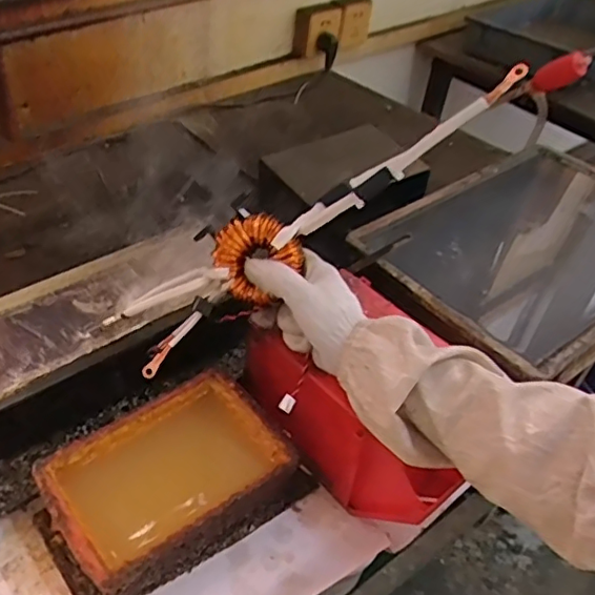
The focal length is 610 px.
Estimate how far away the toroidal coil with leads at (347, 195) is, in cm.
53.0
